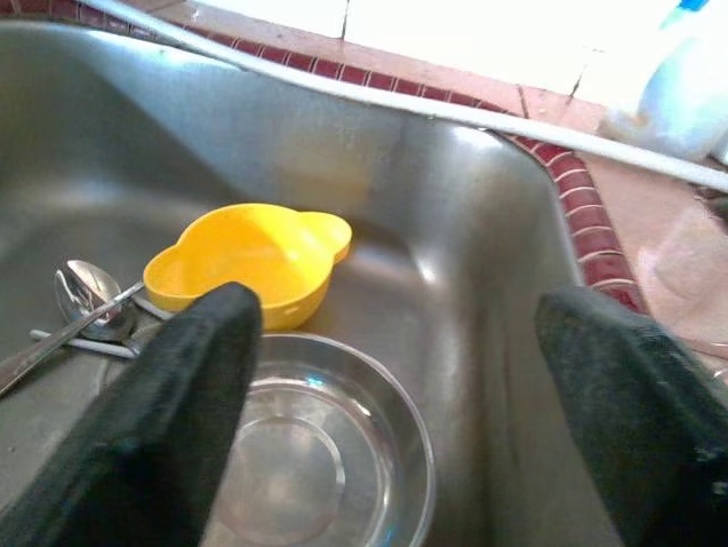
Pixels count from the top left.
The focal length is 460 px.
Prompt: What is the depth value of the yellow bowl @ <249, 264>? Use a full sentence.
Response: The depth of the yellow bowl @ <249, 264> is 340 mm.

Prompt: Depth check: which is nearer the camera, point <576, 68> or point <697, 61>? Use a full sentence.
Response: Between point <576, 68> and point <697, 61>, the one closer to the camera is point <697, 61>.

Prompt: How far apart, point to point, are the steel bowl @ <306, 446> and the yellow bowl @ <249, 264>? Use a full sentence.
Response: The 3D distance between the steel bowl @ <306, 446> and the yellow bowl @ <249, 264> comes to 138 mm.

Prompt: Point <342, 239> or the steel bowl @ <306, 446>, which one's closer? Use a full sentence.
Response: In this photo, of the steel bowl @ <306, 446> and point <342, 239>, the one closer to the camera is the steel bowl @ <306, 446>.

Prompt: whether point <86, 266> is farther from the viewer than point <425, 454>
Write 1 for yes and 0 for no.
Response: 1

